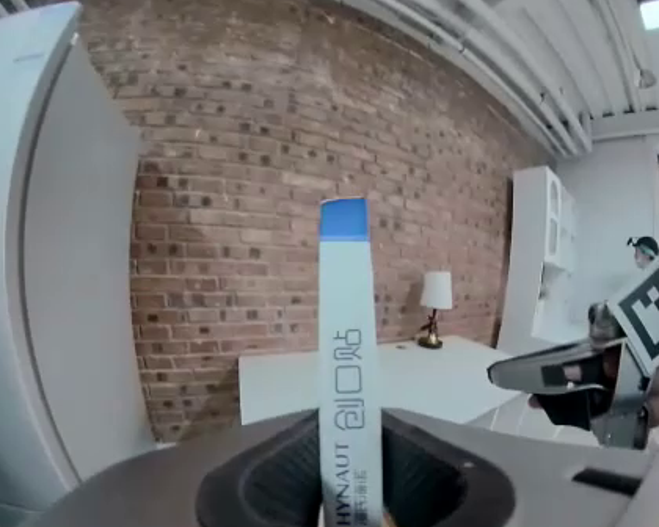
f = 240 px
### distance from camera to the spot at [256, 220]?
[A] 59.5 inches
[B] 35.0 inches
[B]

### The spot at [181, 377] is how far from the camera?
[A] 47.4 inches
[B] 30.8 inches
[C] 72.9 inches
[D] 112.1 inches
[B]

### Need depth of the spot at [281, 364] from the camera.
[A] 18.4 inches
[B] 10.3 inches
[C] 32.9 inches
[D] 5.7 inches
[C]

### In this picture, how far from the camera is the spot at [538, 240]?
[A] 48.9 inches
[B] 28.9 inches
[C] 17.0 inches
[A]

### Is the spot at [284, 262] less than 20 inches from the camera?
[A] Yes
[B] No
[B]

